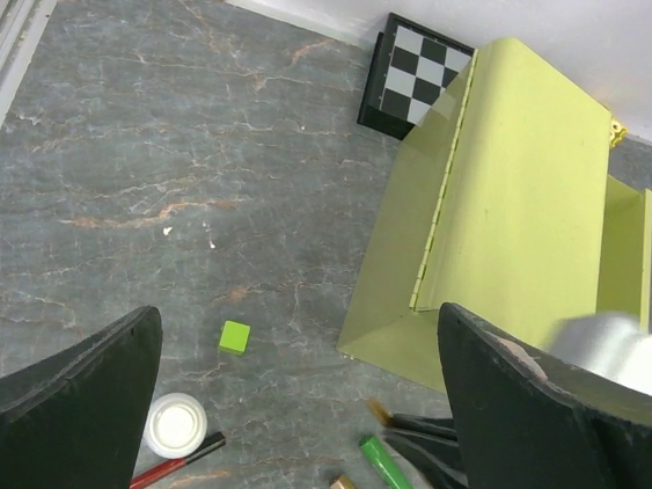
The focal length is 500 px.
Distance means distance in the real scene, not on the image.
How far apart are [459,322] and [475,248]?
0.816 ft

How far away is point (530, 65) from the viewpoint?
0.454m

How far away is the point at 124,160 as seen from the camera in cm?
51.6

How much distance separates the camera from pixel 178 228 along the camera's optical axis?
0.509 metres

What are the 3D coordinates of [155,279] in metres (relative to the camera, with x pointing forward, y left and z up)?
(0.484, 0.168, -0.035)

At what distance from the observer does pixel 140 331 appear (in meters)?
0.126

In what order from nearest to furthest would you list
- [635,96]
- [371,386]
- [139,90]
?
[371,386] → [139,90] → [635,96]

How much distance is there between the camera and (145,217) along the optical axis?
502 millimetres

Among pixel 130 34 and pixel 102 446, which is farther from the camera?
pixel 130 34

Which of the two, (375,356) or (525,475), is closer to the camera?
(525,475)

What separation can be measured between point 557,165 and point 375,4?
0.350 metres

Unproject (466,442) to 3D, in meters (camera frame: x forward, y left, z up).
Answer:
(0.123, -0.034, -0.049)

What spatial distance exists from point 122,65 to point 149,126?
8.4cm

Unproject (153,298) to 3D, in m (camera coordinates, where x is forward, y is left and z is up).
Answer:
(0.477, 0.168, -0.052)

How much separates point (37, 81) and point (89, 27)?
93mm

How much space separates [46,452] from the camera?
8.0 centimetres

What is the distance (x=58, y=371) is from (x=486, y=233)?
1.085 feet

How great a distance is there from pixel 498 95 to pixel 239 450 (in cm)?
38.7

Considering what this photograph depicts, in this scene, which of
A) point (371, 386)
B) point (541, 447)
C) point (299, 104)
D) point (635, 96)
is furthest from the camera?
point (635, 96)

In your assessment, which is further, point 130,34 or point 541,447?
point 130,34

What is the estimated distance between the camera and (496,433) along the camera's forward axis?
0.343ft

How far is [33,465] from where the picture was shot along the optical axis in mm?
76

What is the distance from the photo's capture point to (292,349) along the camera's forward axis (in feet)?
1.649
